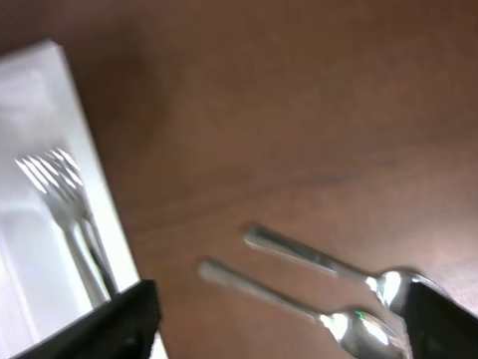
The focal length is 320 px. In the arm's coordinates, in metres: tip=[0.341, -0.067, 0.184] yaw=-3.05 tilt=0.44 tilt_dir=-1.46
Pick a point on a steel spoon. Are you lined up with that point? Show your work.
Steel spoon: pixel (367, 339)
Where the gripper would land: (281, 219)
Offset right in the picture ≈ 0.079 m
Offset up in the picture ≈ -0.107 m
Picture right, in the arm's axes = (cos(yaw), sin(yaw)) = (cos(-3.05), sin(-3.05)) = (-0.996, -0.091)
Picture up, in the arm's axes = (-sin(yaw), cos(yaw)) = (0.091, -0.996)
Move = offset right · picture right + offset up · picture up = 0.079 · (-0.996, -0.091) + (-0.107) · (0.091, -0.996) = (-0.088, 0.099) m
Goal = tip + move = (0.341, -0.067) + (-0.088, 0.099) = (0.253, 0.032) m
Length of the move = √((-0.088)² + 0.099²) = 0.132 m
Lined up (within 0.02 m)? 0.132 ≥ 0.02, so no
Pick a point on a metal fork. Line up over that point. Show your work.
Metal fork: pixel (52, 170)
Where the gripper would land: (281, 219)
Offset right in the picture ≈ -0.206 m
Offset up in the picture ≈ 0.043 m
Picture right, in the arm's axes = (cos(yaw), sin(yaw)) = (cos(-3.05), sin(-3.05)) = (-0.996, -0.091)
Picture up, in the arm's axes = (-sin(yaw), cos(yaw)) = (0.091, -0.996)
Move = offset right · picture right + offset up · picture up = -0.206 · (-0.996, -0.091) + 0.043 · (0.091, -0.996) = (0.209, -0.024) m
Goal = tip + move = (0.341, -0.067) + (0.209, -0.024) = (0.550, -0.091) m
Length of the move = √(0.209² + (-0.024)²) = 0.210 m
Lined up before moving (within 0.02 m)? 0.210 ≥ 0.02, so no
